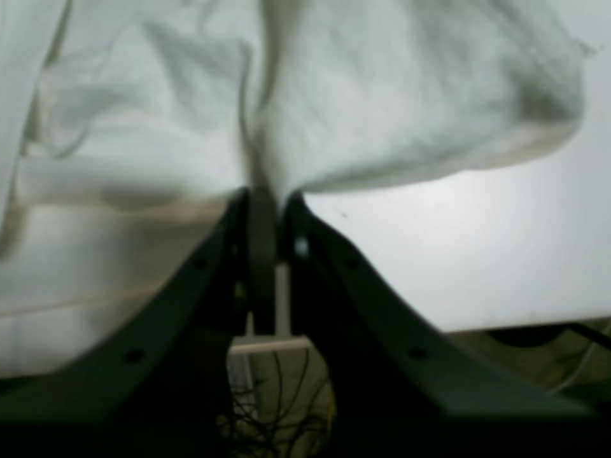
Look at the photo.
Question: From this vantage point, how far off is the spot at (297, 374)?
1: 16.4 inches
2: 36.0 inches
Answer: 2

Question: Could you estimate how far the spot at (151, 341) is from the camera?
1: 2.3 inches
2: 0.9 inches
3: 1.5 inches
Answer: 1

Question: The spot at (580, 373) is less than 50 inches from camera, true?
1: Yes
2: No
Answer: 1

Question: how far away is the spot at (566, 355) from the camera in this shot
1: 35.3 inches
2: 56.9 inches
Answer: 1

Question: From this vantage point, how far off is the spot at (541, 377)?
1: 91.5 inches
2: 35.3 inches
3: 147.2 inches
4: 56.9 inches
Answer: 2

